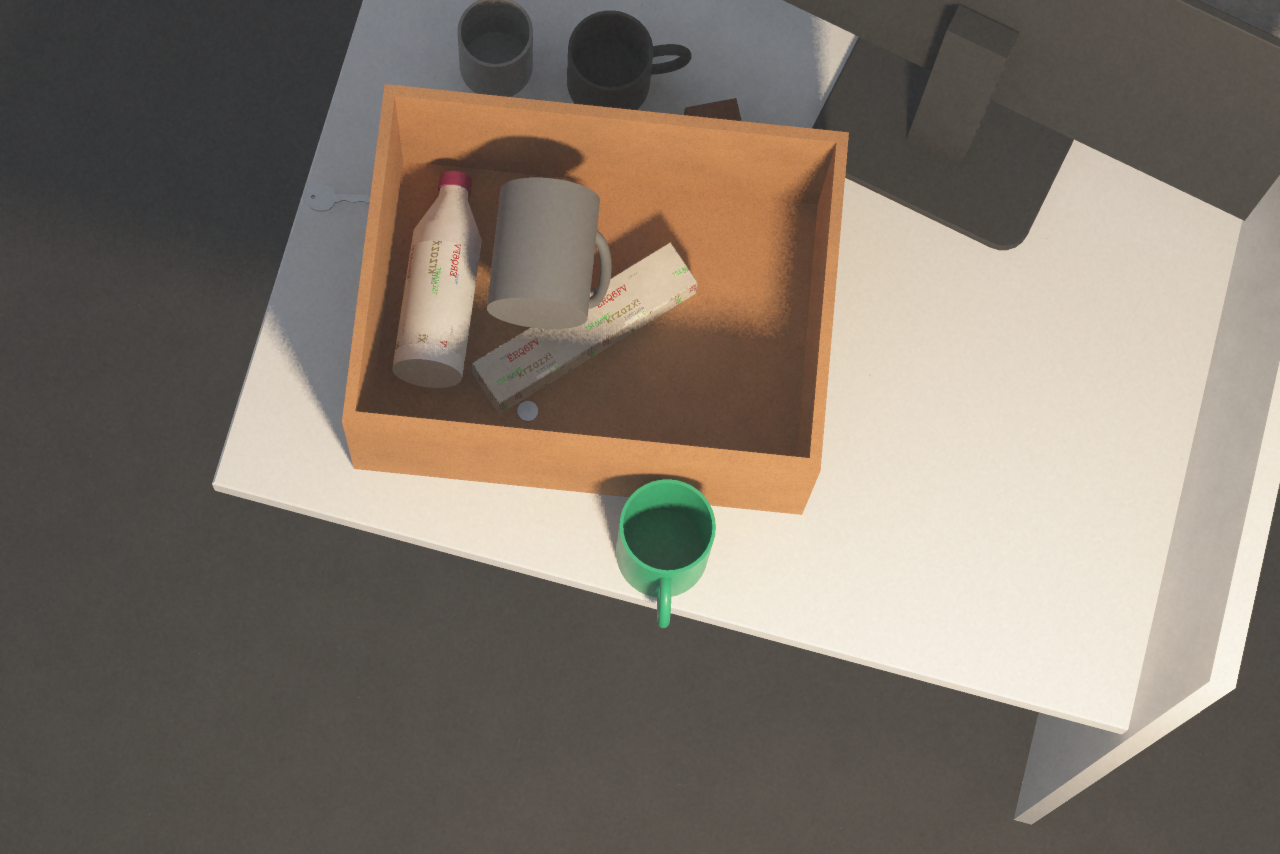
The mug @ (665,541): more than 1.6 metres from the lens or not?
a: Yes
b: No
a
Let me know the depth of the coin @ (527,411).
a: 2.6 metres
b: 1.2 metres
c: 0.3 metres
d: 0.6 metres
a
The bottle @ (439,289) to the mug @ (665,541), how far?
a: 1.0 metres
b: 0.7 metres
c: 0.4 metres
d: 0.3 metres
d
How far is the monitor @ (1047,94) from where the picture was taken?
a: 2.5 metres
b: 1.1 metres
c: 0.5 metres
a
